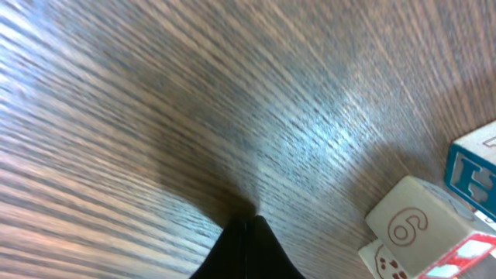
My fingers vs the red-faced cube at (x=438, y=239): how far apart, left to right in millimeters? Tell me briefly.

Best guess: 71 mm right.

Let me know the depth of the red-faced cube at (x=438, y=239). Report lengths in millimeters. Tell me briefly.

It's 92 mm away.

